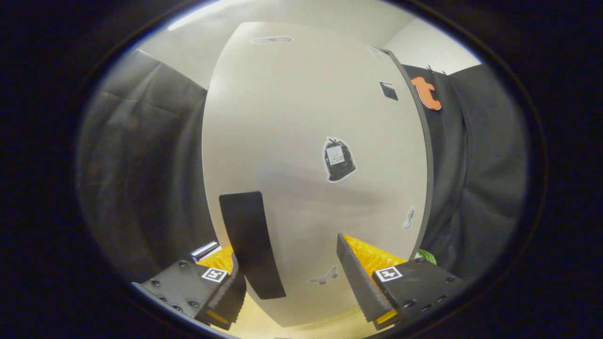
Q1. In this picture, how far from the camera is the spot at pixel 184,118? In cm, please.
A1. approximately 57.2cm

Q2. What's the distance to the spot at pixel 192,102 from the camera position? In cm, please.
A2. approximately 60.2cm

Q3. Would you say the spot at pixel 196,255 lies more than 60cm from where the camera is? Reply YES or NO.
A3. NO

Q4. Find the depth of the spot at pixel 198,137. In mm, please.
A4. approximately 681mm

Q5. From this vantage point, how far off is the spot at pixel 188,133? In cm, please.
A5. approximately 61.1cm

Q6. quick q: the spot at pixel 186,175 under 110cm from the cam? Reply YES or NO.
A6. YES

